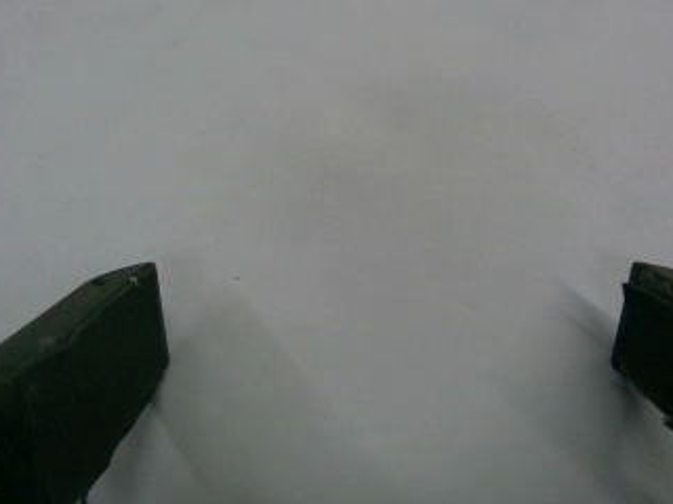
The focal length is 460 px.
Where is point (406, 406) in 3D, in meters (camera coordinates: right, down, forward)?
(0.014, 0.031, 0.092)

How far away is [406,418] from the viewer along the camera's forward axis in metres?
0.09

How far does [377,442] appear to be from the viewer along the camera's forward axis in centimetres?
9.0

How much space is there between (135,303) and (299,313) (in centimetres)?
3.6

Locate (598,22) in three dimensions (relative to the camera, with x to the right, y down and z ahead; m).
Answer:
(0.081, -0.071, 0.138)

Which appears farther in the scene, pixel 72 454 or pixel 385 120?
pixel 385 120

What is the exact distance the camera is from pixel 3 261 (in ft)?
0.36

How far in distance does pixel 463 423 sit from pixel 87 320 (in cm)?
7.0

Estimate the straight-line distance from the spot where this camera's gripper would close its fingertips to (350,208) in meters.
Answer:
0.02

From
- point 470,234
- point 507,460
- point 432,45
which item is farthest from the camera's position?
point 432,45

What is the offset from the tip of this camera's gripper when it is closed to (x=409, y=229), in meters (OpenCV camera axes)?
(0.006, -0.012, -0.003)

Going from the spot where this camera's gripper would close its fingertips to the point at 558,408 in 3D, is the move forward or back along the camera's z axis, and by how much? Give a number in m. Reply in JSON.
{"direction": "back", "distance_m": 0.021}

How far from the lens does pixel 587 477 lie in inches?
3.37

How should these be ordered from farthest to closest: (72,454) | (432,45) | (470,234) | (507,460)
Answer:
(432,45) > (470,234) > (507,460) > (72,454)

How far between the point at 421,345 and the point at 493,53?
0.09 metres

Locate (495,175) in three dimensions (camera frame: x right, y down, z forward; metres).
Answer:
(0.040, -0.020, 0.115)

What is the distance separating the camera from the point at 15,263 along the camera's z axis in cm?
10.9

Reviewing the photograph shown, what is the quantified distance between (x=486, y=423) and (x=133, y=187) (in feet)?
0.33

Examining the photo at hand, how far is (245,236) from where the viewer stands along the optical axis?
0.11m

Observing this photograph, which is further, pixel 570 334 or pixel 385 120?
pixel 385 120

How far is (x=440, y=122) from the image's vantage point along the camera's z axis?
0.12m

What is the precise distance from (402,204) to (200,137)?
0.187 feet

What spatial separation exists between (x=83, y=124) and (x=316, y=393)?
97mm

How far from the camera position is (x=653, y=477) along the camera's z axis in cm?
8.5

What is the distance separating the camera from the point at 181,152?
121 millimetres

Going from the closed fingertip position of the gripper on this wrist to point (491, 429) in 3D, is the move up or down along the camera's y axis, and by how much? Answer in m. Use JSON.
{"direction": "down", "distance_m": 0.029}
